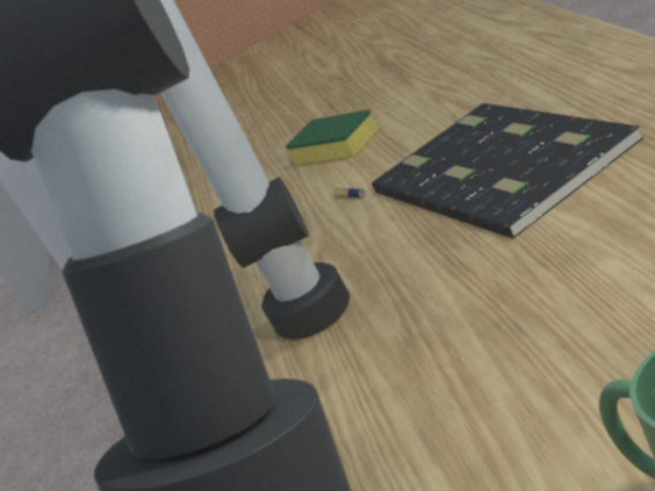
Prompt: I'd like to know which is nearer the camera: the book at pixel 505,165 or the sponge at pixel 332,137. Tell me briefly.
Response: the book

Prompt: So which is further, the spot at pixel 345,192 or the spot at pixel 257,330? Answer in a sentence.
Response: The spot at pixel 345,192 is the more distant one.

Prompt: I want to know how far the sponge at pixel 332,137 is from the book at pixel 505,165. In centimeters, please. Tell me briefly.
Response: ~28.7 cm

